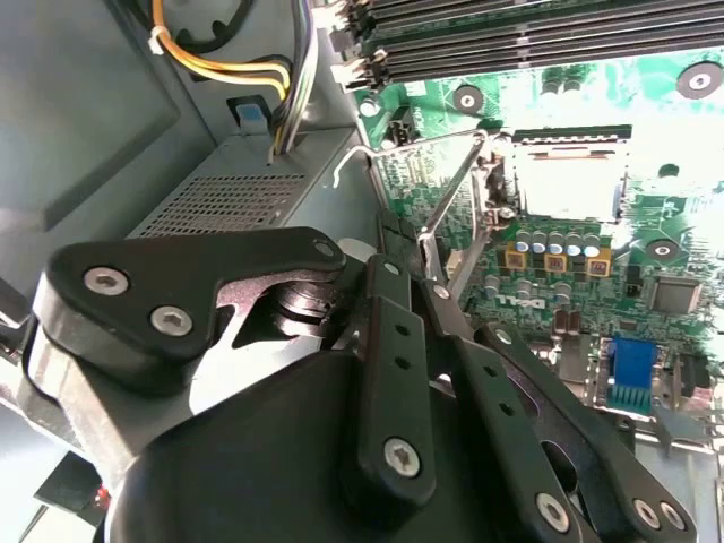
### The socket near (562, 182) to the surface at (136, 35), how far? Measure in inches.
roughly 8.2 inches

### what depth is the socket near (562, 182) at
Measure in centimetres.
Close to 17.8 centimetres.

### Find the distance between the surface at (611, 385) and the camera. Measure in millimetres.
Estimated at 231 millimetres.

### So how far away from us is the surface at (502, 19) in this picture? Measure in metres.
0.146 metres from the camera.

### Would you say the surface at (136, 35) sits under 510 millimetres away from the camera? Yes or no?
yes

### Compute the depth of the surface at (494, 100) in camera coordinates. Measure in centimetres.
Close to 17.2 centimetres.

